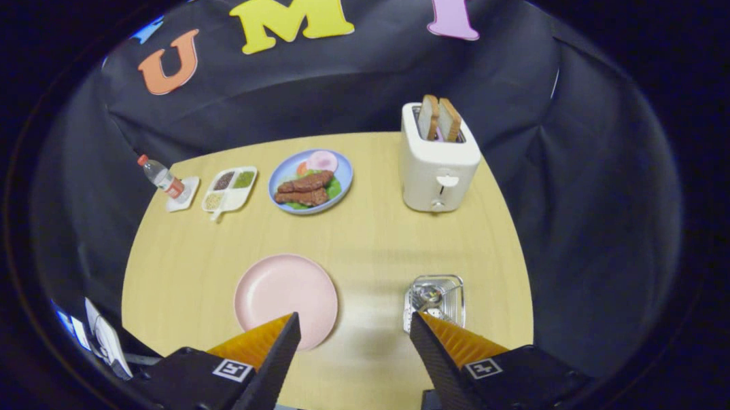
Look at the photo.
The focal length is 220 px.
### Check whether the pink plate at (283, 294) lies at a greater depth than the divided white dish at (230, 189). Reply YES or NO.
NO

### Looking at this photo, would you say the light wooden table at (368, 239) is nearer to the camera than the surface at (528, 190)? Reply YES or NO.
YES

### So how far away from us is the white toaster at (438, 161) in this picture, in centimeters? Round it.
It's roughly 33 cm from the lens.

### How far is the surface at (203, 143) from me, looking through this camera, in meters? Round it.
Around 0.69 m.

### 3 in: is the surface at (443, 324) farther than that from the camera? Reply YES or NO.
YES

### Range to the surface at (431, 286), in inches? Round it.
Estimated at 13 in.

